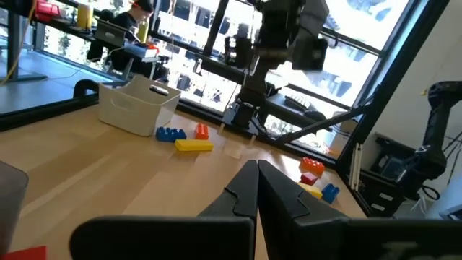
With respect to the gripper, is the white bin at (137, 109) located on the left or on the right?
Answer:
It's left for the white bin at (137, 109).
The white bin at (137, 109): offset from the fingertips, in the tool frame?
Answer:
Move 8.3 in to the left, 2.6 in down and 14.7 in forward.
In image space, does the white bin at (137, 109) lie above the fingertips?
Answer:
Yes.
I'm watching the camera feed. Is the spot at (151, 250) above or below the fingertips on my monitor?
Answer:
In the picture, the spot at (151, 250) is below the fingertips.
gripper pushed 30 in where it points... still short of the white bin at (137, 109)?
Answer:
No.
